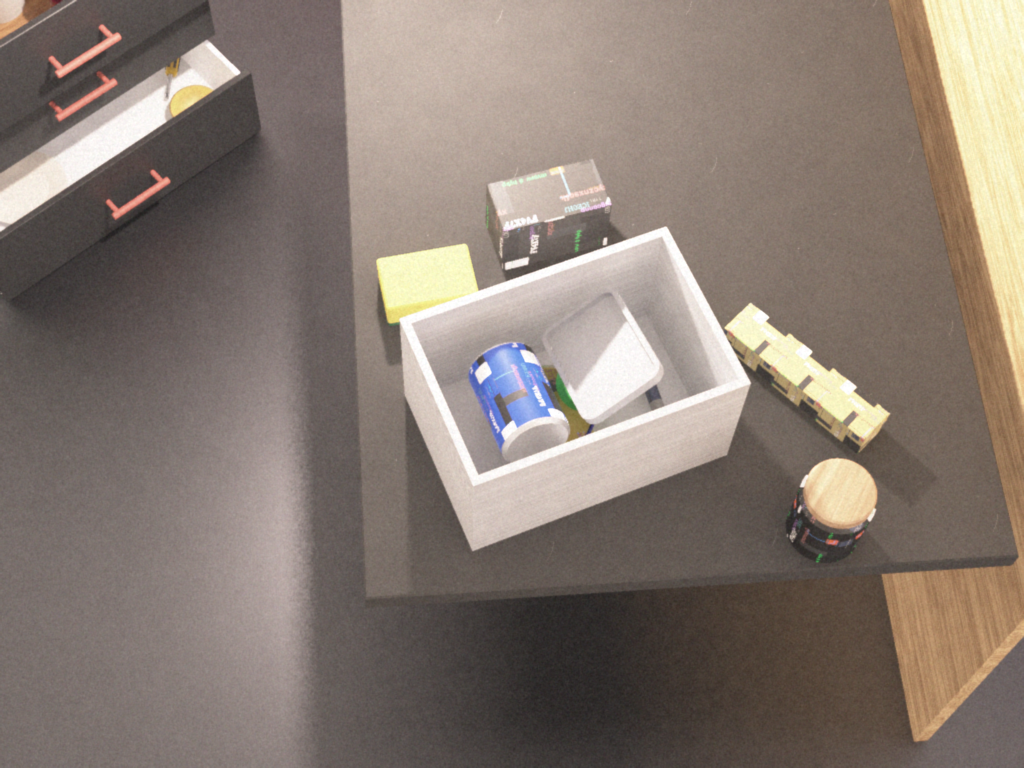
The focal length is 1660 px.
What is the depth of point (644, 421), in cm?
164.2
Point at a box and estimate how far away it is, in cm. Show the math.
Location: (547, 214)
Edges: (488, 229), (608, 198)
Size in the image = √((608 - 488)² + (229 - 198)²) = 124 px
Actual size ≈ 14.2 cm
Depth = focal length · actual size / size in the image = 1660 · 14.2 / 124 = 190.1 cm
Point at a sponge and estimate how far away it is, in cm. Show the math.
Location: (424, 280)
Edges: (382, 293), (473, 273)
Size in the image = √((473 - 382)² + (293 - 273)²) = 93 px
Actual size ≈ 10.5 cm
Depth = focal length · actual size / size in the image = 1660 · 10.5 / 93 = 187.4 cm
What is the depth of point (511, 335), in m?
1.80
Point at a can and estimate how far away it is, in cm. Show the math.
Location: (517, 401)
Edges: (494, 346), (540, 451)
Size in the image = √((540 - 494)² + (451 - 346)²) = 115 px
Actual size ≈ 11.9 cm
Depth = focal length · actual size / size in the image = 1660 · 11.9 / 115 = 171.8 cm
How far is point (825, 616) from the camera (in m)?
2.49
